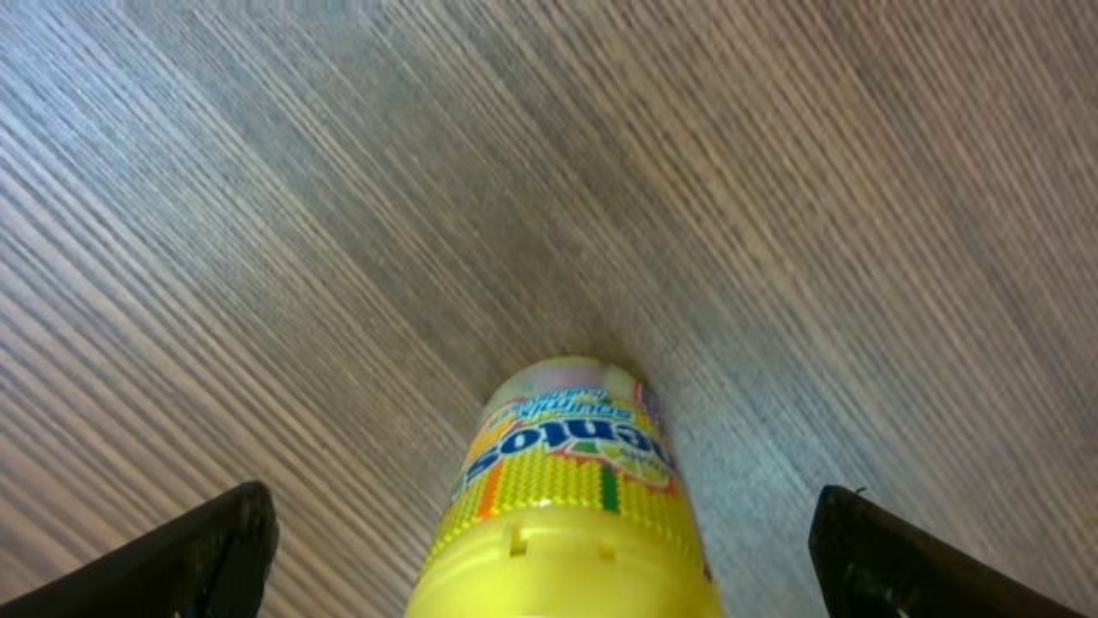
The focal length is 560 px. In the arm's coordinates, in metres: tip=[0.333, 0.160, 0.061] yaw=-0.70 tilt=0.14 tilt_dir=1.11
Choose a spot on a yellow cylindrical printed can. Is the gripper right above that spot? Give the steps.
Yellow cylindrical printed can: pixel (570, 541)
Where the gripper would land: (543, 504)
Error right in the picture ≈ 0.005 m
Error up in the picture ≈ -0.003 m
Picture right, in the arm's axes = (cos(yaw), sin(yaw)) = (cos(-0.70), sin(-0.70)) = (0.765, -0.644)
Picture up, in the arm's axes = (-sin(yaw), cos(yaw)) = (0.644, 0.765)
Move = error right * picture right + error up * picture up = 0.005 * (0.765, -0.644) + (-0.003) * (0.644, 0.765) = (0.002, -0.006) m
New position = tip + move = (0.333, 0.160) + (0.002, -0.006) = (0.335, 0.154) m
Length of the move = sqrt(0.002^2 + (-0.006)^2) = 0.006 m
Lined up (within 0.02 m)? 0.006 < 0.02, so yes
